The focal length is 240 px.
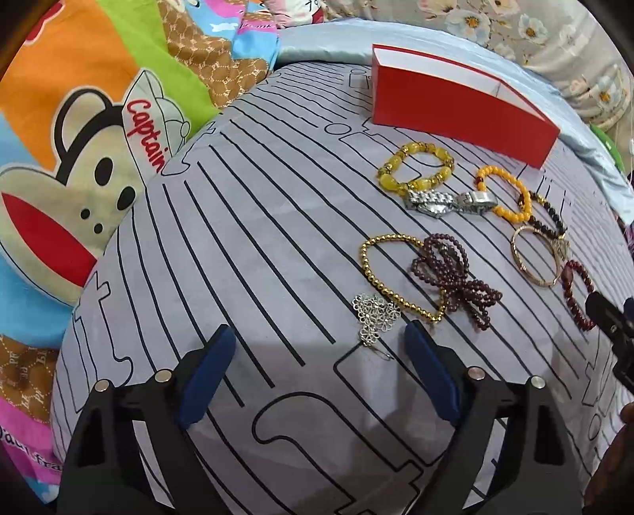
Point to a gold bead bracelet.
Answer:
[390, 273]

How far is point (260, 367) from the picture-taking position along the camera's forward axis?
4.29 inches

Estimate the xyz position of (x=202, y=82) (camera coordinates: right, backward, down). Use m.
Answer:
(-0.178, -0.275, -0.272)

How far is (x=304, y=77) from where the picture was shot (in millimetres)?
311

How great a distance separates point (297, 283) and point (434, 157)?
16.7 centimetres

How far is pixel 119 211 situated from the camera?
6.46 inches

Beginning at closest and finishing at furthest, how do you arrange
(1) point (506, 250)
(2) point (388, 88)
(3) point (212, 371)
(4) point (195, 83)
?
(3) point (212, 371) → (1) point (506, 250) → (2) point (388, 88) → (4) point (195, 83)

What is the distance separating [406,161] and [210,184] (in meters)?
0.164

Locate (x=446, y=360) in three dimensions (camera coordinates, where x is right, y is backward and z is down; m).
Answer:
(0.049, -0.077, 0.039)

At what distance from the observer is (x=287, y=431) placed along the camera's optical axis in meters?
0.092

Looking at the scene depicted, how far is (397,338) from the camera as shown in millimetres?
115

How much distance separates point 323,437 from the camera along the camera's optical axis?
0.296 feet

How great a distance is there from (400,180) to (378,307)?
4.15 inches

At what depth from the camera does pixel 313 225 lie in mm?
153

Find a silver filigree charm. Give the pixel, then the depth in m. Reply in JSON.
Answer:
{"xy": [375, 313], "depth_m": 0.121}

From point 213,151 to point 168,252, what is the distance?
110 mm

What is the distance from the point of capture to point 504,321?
0.113 metres

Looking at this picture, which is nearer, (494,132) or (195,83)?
(494,132)

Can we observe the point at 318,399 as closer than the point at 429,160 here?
Yes
